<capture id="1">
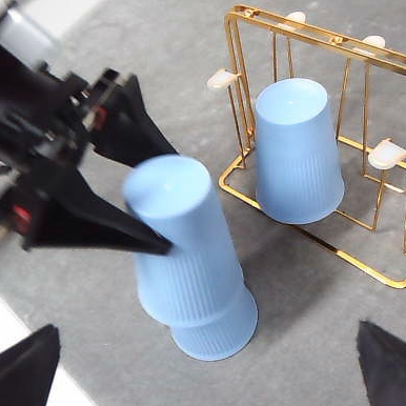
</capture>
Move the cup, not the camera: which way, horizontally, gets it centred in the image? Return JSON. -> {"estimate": "left"}
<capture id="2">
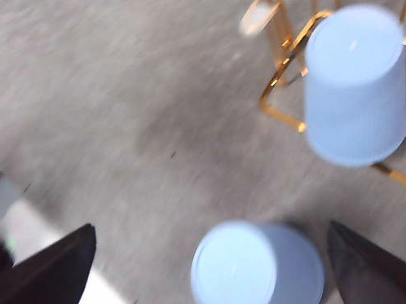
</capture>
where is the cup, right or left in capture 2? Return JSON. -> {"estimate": "right"}
